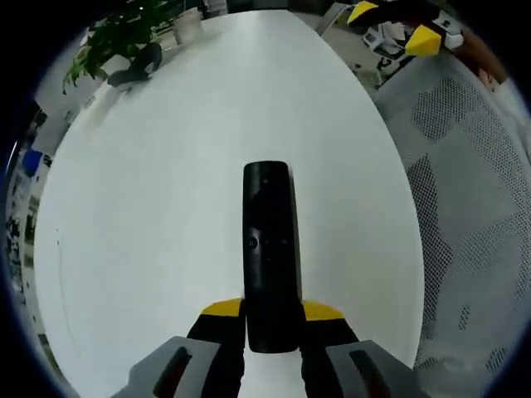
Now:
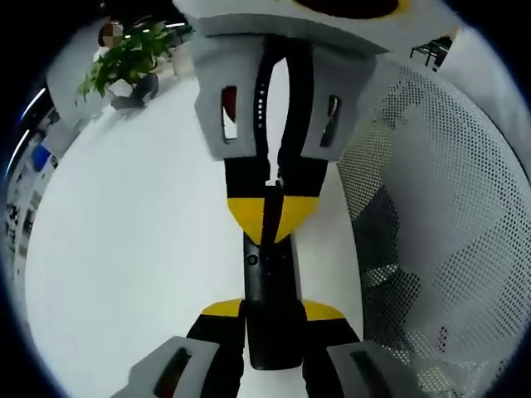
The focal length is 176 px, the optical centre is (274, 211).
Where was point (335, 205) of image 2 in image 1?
[399, 186]
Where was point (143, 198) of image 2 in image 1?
[184, 184]
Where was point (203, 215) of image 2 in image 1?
hidden
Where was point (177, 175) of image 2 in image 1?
[227, 152]
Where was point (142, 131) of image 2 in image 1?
[155, 104]
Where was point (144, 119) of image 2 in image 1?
[154, 92]
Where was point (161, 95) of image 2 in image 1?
[167, 65]
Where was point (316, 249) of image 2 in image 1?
[390, 229]
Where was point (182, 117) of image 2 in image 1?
[207, 84]
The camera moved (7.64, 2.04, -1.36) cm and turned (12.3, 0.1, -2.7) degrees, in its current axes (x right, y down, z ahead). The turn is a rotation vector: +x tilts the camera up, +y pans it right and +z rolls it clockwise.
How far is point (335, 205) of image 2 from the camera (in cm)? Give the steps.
Same point in image 1: (399, 186)
Lens distortion: too large to triangulate
Depth by eye ≈ 17.5 cm
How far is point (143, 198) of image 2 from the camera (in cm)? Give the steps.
Same point in image 1: (184, 184)
Lens distortion: too large to triangulate
Depth by eye ≈ 18.4 cm
